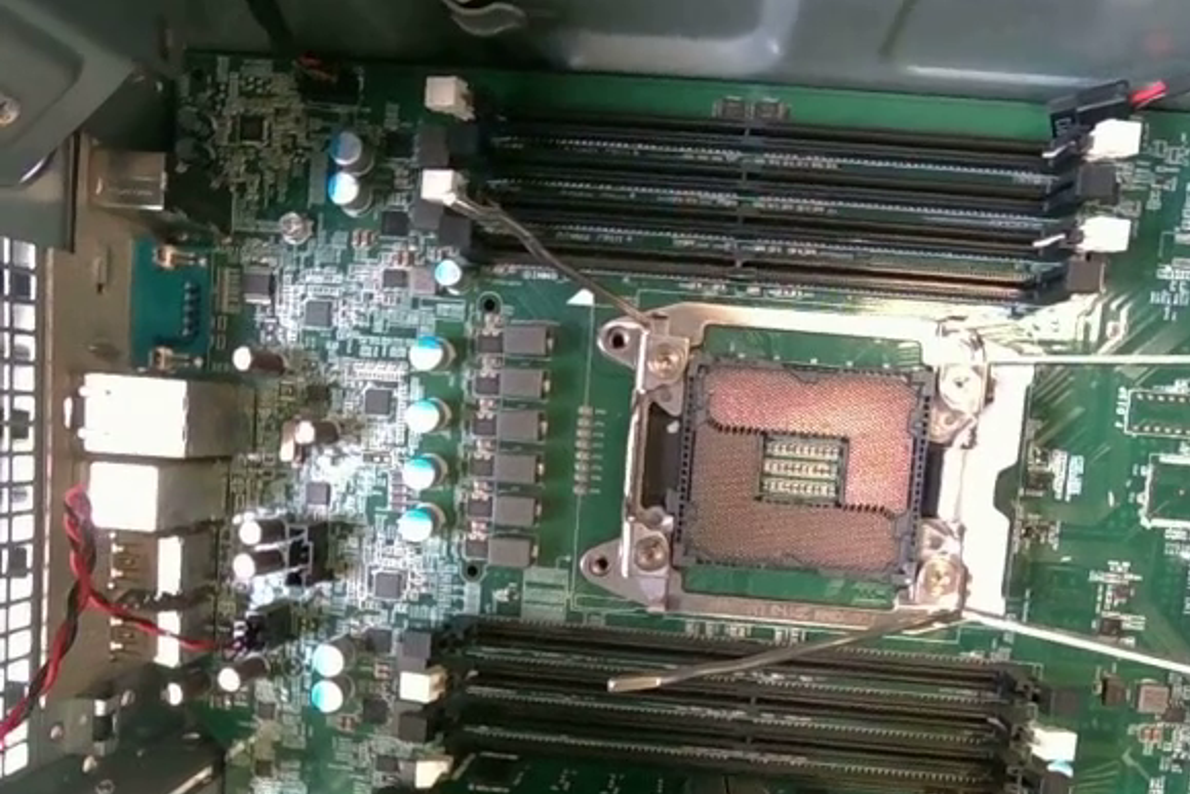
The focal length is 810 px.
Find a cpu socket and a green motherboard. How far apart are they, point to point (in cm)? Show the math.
Cpu socket: pixel (805, 489), depth ≈ 19.9 cm
Green motherboard: pixel (1133, 491), depth ≈ 19.6 cm
Difference across the image ≈ 8.0 cm
Depth difference = 19.9 − 19.6 = 0.3 cm
Total distance = √(difference across the image² + depth difference²) = √(8.0² + 0.3²) = 8.0 cm
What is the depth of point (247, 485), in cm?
20.7
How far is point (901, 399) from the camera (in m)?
0.195
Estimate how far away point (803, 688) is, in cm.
20.2
